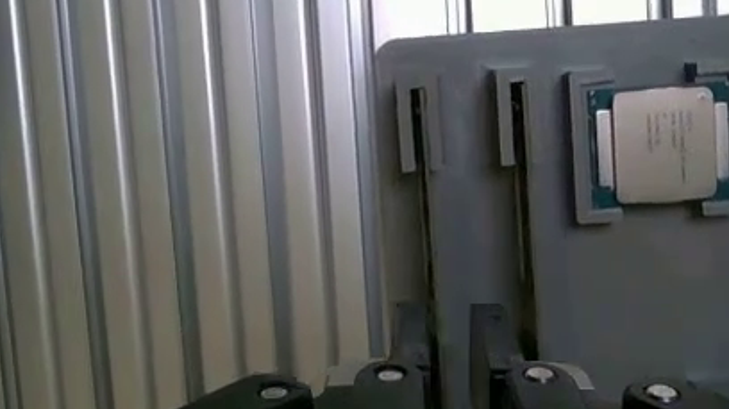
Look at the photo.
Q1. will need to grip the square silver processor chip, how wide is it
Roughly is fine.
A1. Close to 0.04 meters.

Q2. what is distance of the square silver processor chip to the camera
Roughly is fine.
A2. 0.26 meters or so.

